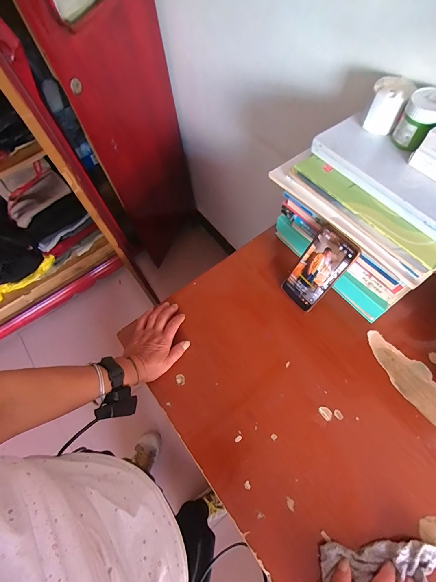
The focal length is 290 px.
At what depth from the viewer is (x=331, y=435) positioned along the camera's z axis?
18.91 inches

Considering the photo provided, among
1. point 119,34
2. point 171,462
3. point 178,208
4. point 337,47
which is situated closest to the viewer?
point 337,47

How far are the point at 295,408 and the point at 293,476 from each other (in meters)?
0.101

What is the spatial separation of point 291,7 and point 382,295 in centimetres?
54.3

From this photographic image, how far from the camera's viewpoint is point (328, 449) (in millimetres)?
473

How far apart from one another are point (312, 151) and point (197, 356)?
416mm

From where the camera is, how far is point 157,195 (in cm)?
131.3

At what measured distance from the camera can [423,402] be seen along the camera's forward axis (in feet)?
1.616

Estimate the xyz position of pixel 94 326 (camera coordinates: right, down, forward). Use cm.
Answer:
(-70.0, 20.0, 162.9)

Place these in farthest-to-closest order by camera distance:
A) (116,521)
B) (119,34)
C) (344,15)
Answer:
1. (119,34)
2. (344,15)
3. (116,521)

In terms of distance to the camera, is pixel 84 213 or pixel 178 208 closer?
pixel 84 213

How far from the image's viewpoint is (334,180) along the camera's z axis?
46.0 centimetres

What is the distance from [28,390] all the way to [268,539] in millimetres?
397

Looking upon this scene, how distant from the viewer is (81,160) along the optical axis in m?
1.114

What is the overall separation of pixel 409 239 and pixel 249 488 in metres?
0.445

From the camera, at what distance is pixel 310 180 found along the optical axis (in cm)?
46.3

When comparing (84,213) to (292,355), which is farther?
(84,213)

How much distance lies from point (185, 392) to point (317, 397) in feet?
0.775

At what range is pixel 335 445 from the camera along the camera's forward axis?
18.68 inches

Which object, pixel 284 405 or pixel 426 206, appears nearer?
pixel 426 206

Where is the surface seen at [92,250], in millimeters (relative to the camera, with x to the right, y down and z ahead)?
(-604, -193, 1382)

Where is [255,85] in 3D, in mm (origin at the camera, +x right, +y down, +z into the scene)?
(96, -521, 729)

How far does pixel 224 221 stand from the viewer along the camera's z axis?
1263 millimetres
